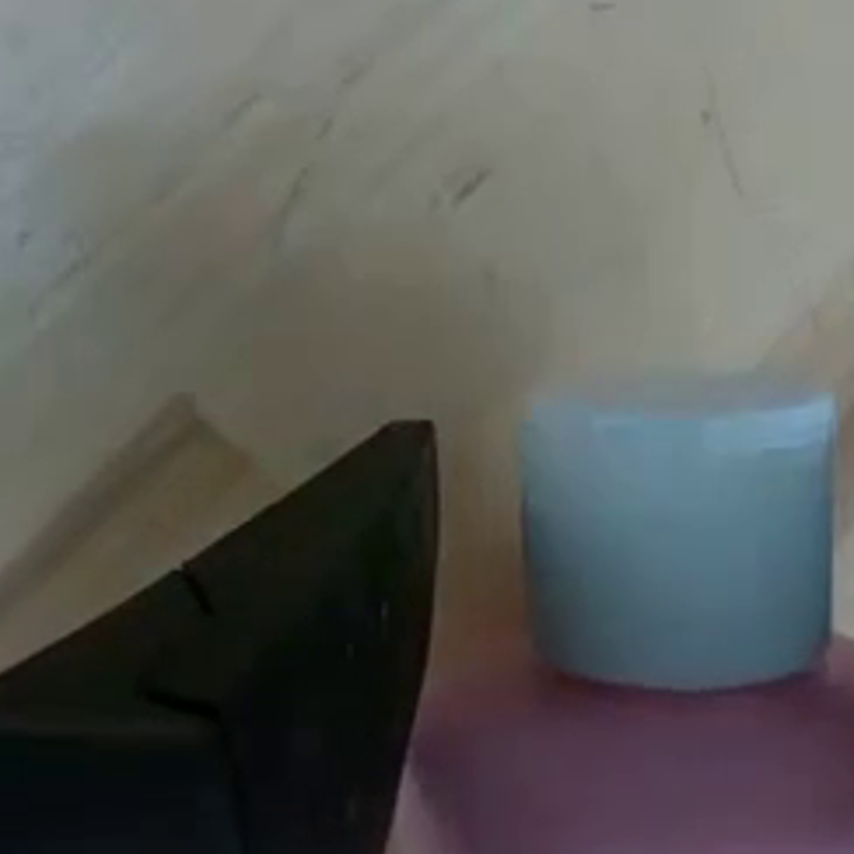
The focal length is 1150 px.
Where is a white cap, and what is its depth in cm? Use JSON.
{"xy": [677, 467], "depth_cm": 9.9}
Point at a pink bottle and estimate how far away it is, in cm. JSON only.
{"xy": [701, 768], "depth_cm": 9.6}
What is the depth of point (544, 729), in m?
0.10
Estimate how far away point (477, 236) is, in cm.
11.9
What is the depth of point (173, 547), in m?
0.11
